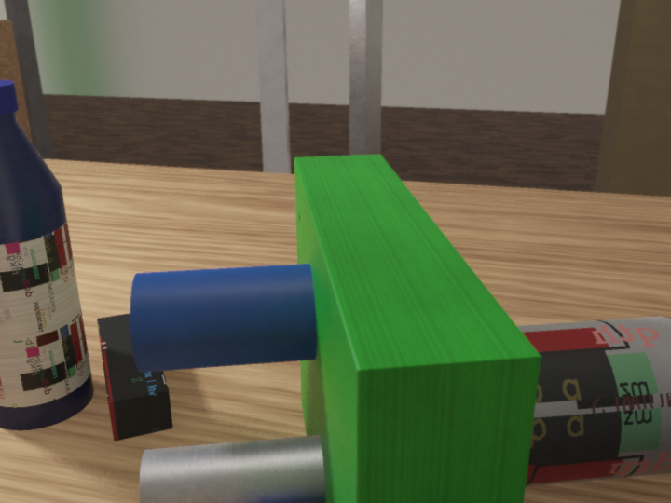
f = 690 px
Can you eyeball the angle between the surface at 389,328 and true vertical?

Around 90 degrees

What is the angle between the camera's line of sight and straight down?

Around 68 degrees

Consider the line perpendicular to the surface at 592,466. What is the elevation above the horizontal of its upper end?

Around 16 degrees

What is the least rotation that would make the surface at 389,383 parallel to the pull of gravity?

Around 0 degrees

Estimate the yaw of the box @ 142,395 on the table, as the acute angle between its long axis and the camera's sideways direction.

Around 69 degrees

